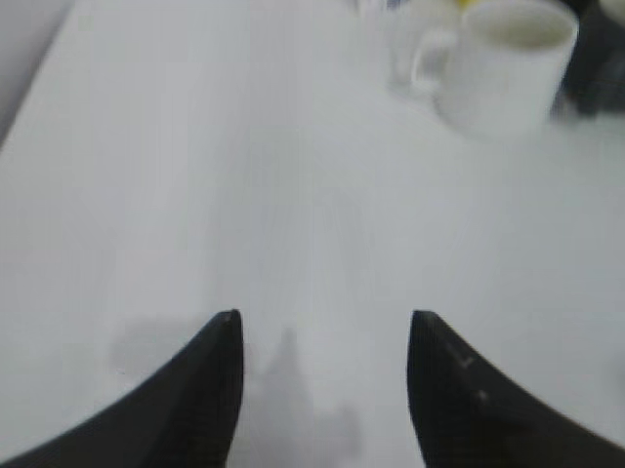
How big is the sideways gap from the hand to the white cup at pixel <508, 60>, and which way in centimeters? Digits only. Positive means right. 13.1
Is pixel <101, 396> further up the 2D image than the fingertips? no
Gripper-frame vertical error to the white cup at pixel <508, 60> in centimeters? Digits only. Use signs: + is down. -5.4
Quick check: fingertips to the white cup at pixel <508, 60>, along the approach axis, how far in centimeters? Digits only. 25.2
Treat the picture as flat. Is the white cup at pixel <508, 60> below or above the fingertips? above
